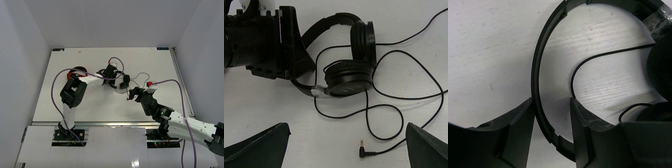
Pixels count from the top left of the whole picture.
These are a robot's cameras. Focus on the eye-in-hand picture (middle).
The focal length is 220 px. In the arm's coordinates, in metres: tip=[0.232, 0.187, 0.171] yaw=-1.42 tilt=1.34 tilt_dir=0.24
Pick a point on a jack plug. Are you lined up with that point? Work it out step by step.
Jack plug: pixel (361, 154)
Where the gripper would land if lowered vertically: (392, 166)
Error right in the picture ≈ -0.039 m
Error up in the picture ≈ 0.017 m
Picture right, in the arm's axes = (cos(yaw), sin(yaw)) = (cos(-1.42), sin(-1.42)) = (0.150, -0.989)
Picture up, in the arm's axes = (-sin(yaw), cos(yaw)) = (0.989, 0.150)
Move = error right × picture right + error up × picture up = -0.039 × (0.150, -0.989) + 0.017 × (0.989, 0.150) = (0.011, 0.041) m
New position = tip + move = (0.232, 0.187) + (0.011, 0.041) = (0.243, 0.228) m
Length of the move = √(0.011² + 0.041²) = 0.042 m
Lined up (within 0.02 m)? 0.042 ≥ 0.02, so no
